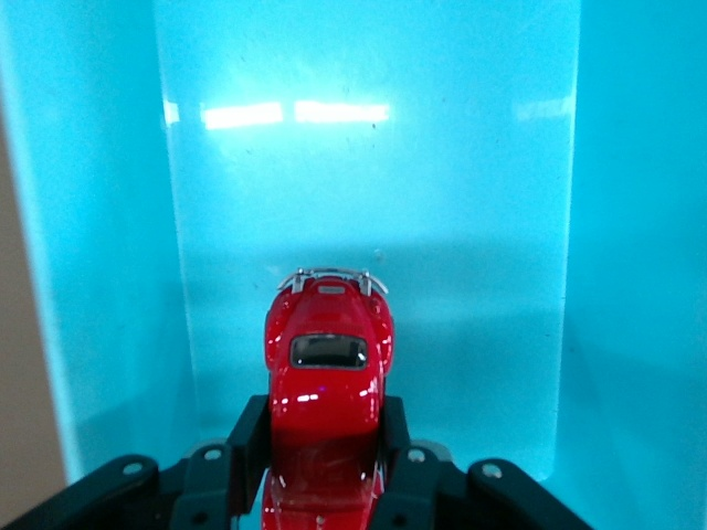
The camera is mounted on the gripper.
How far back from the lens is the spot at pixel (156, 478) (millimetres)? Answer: roughly 111 mm
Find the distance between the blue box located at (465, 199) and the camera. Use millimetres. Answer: roughly 238 mm
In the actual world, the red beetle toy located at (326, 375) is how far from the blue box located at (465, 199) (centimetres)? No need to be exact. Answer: roughly 15 cm
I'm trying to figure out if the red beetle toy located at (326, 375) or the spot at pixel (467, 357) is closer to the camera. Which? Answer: the red beetle toy located at (326, 375)
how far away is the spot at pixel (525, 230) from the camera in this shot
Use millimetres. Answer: roughly 243 mm
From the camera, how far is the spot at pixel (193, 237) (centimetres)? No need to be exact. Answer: roughly 23 cm
